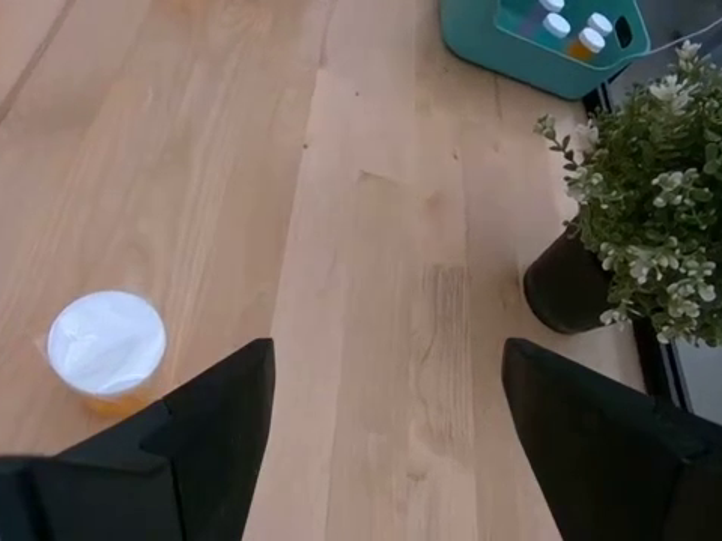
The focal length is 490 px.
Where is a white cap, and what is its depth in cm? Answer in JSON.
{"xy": [106, 337], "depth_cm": 20.0}
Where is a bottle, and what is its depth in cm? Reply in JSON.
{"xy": [587, 44], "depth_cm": 47.6}
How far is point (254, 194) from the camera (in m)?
0.336
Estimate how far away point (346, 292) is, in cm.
32.6
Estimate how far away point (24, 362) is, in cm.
24.4
